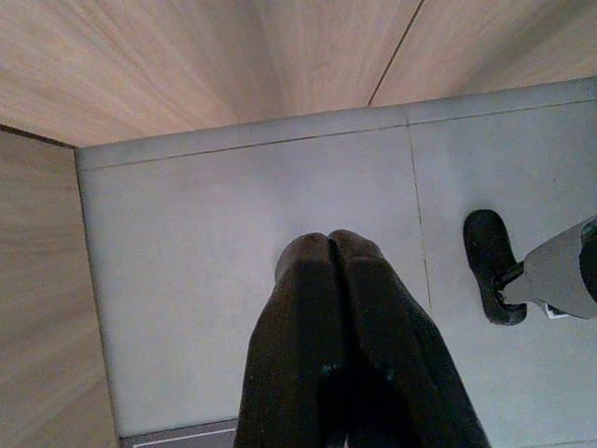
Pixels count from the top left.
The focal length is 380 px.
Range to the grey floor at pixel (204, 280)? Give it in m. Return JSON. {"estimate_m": 0.667}
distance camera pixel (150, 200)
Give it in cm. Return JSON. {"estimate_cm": 66.8}
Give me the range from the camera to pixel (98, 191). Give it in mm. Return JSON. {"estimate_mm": 670}
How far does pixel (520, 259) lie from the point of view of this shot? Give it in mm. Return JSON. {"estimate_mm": 649}
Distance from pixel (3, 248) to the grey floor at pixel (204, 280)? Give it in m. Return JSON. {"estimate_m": 0.290}
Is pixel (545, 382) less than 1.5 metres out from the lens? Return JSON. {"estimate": true}
